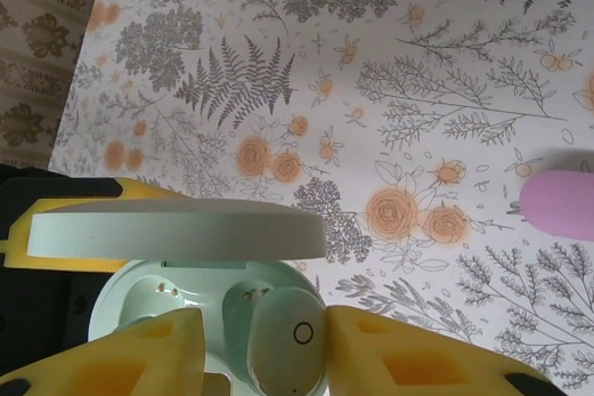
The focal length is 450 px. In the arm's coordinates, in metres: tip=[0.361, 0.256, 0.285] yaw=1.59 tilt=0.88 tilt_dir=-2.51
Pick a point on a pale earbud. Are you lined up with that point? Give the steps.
Pale earbud: at (284, 342)
Going straight down, the gripper lands at: (264, 326)
Gap right in the image ≈ 0.006 m
Gap up in the image ≈ -0.002 m
Image right, in the arm's axes = (cos(yaw), sin(yaw)) = (cos(1.59), sin(1.59)) = (-0.019, 1.000)
Image up, in the arm's axes = (-sin(yaw), cos(yaw)) = (-1.000, -0.019)
Move = gap right × image right + gap up × image up = 0.006 × (-0.019, 1.000) + (-0.002) × (-1.000, -0.019) = (0.002, 0.006) m
New position = tip + move = (0.361, 0.256) + (0.002, 0.006) = (0.363, 0.262) m
Distance to move = √(0.002² + 0.006²) = 0.006 m
Lined up (within 0.02 m)? 0.006 < 0.02, so yes
